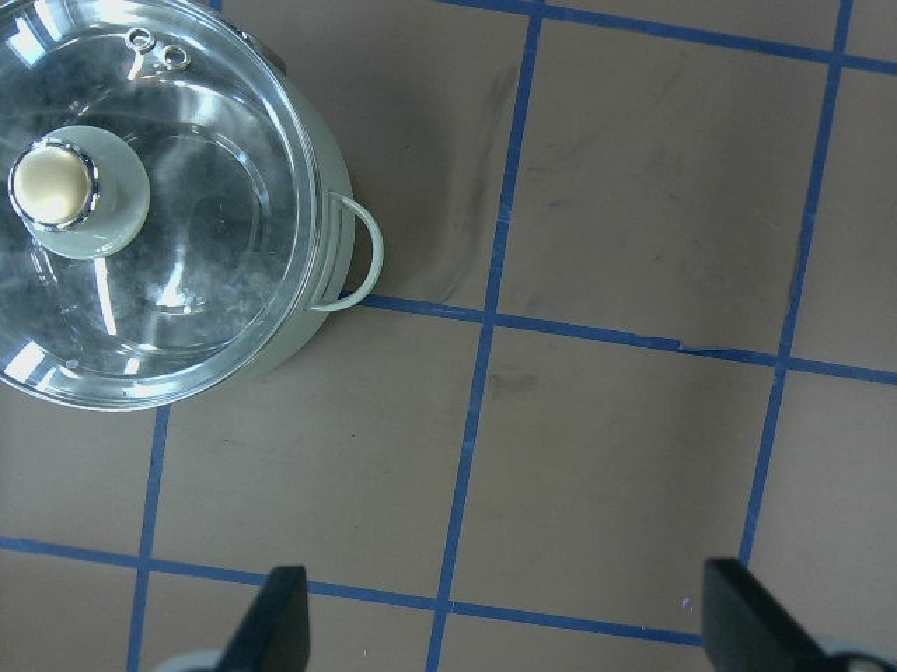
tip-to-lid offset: Left 7.3 in, then up 4.4 in, then forward 9.4 in.
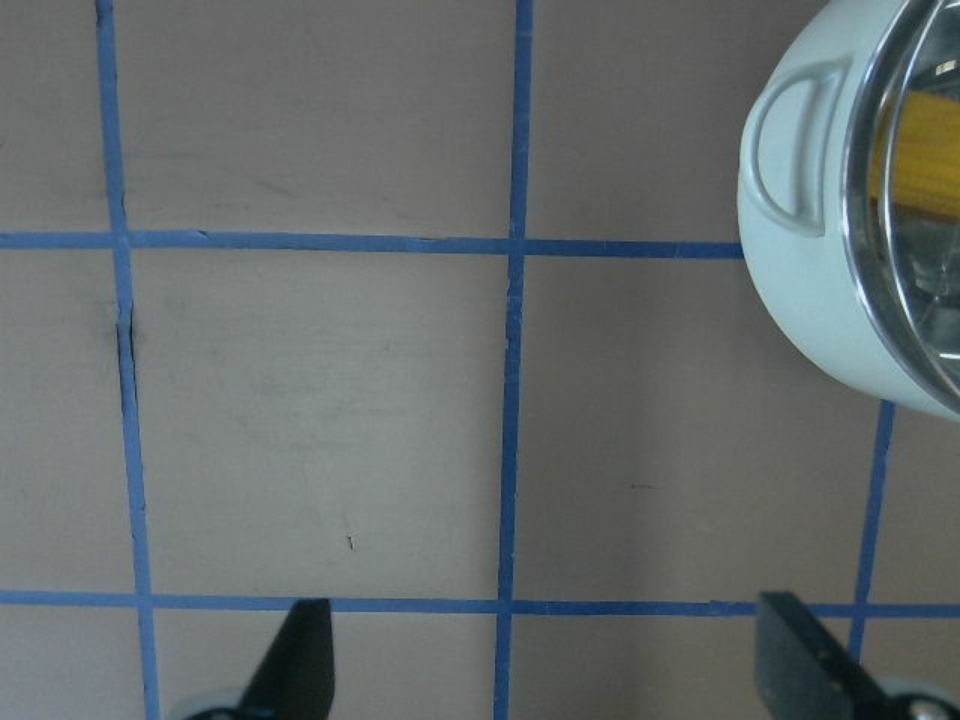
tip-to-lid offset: Right 6.1 in, then up 5.8 in, then forward 5.4 in.
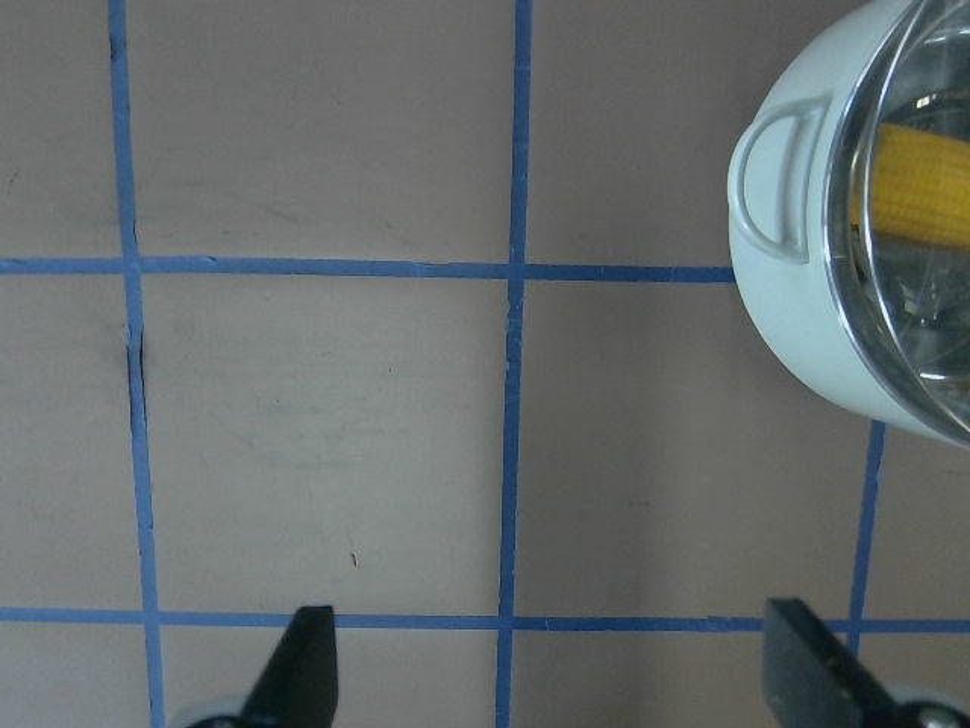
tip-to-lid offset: Right 7.6 in, then up 4.5 in, then forward 8.0 in.
